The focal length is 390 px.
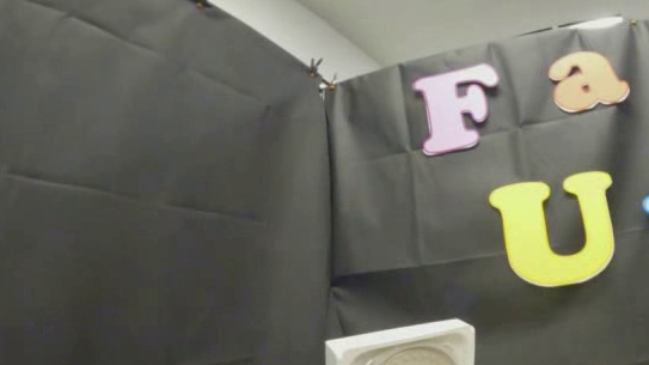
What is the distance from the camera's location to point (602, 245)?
2.537 feet

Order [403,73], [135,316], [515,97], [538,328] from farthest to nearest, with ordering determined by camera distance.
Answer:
[403,73] > [515,97] > [538,328] > [135,316]

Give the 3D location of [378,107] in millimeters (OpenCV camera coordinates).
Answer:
(196, -327, 1413)

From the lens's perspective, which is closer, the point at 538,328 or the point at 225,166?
the point at 538,328

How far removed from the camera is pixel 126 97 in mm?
794

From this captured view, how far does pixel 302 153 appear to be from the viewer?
1351 mm

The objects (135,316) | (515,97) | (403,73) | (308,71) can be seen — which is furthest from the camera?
(308,71)

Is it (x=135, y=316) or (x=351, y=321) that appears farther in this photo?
(x=351, y=321)

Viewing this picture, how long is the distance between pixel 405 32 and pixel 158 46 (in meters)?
2.524

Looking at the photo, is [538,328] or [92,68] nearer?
[92,68]

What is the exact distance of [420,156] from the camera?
4.004 feet

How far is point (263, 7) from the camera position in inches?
91.14

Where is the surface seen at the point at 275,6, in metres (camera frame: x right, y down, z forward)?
(-0.393, -1.410, 2.434)

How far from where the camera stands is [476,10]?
8.256 feet

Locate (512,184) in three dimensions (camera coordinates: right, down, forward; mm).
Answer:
(528, -1, 987)

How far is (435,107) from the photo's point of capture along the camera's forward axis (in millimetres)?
1264

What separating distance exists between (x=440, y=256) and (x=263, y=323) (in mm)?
541

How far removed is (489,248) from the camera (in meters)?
0.959

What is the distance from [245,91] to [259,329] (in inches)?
32.06

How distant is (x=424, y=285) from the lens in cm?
102.4

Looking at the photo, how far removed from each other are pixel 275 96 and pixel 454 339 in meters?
1.083

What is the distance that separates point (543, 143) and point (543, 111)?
0.421 ft

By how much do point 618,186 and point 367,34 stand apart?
8.792 feet
